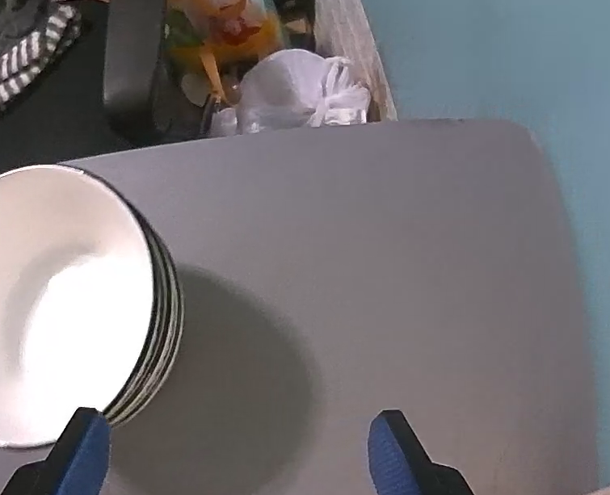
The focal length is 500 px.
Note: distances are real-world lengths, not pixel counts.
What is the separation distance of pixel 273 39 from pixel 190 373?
2.270 ft

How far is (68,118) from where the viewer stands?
544mm

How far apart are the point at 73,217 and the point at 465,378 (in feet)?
0.700

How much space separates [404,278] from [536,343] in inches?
3.39

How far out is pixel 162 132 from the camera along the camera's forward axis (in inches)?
16.97

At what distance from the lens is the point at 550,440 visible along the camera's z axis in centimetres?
24.1

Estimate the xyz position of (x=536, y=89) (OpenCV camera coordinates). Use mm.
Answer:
(152, -105, 289)

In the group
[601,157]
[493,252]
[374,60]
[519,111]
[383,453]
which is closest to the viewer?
[383,453]

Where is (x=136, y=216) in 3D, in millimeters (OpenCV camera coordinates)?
(-61, -12, 175)

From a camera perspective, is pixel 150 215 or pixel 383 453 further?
pixel 150 215

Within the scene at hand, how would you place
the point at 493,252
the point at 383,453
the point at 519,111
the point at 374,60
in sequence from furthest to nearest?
the point at 374,60 → the point at 519,111 → the point at 493,252 → the point at 383,453

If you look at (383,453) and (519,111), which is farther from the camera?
(519,111)

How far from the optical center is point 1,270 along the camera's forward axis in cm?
20.9

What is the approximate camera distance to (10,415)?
0.176 meters

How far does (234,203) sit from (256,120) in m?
0.457

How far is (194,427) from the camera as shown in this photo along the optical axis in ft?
0.783

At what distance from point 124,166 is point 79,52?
1.312 feet

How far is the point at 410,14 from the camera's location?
0.491 m

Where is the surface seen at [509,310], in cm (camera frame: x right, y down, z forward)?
(11.6, 3.3, 26.2)

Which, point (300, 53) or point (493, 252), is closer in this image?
point (493, 252)

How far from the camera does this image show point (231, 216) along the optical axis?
0.273 meters

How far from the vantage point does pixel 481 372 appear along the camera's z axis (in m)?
0.252

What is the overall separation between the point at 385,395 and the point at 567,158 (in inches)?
7.03
